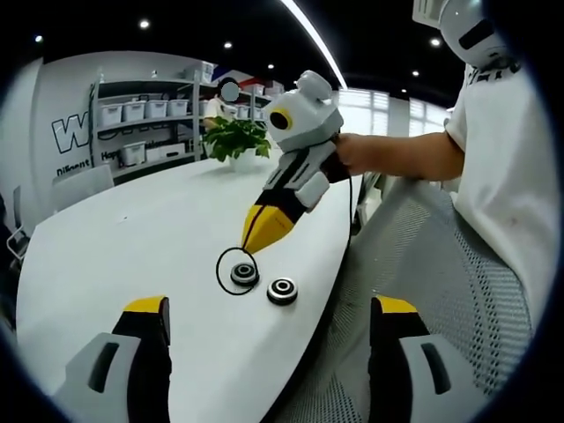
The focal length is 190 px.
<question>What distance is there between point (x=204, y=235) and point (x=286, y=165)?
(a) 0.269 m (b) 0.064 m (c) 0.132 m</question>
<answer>(a)</answer>
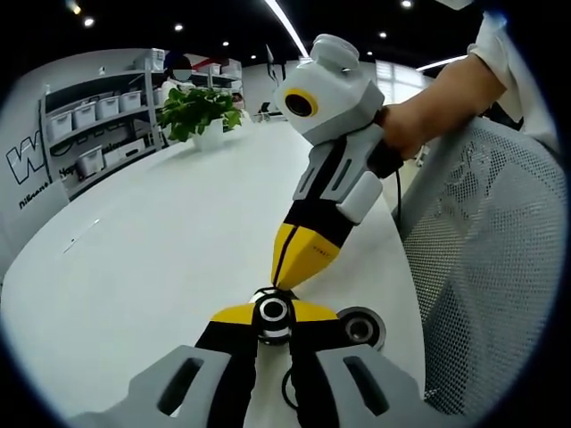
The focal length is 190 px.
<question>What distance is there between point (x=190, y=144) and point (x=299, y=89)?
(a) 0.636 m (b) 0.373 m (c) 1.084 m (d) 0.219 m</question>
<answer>(c)</answer>
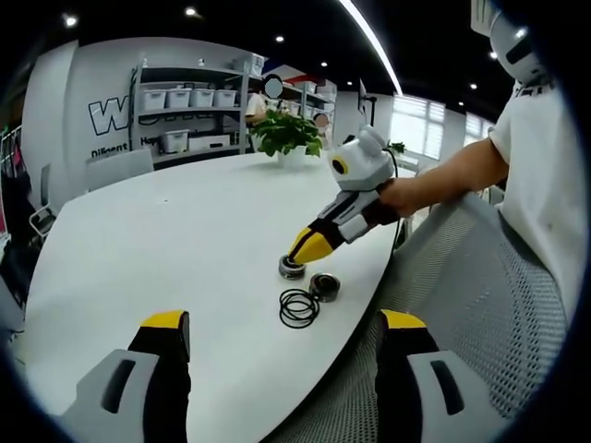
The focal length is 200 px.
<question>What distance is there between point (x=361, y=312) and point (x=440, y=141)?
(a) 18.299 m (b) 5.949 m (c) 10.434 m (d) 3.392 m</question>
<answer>(b)</answer>
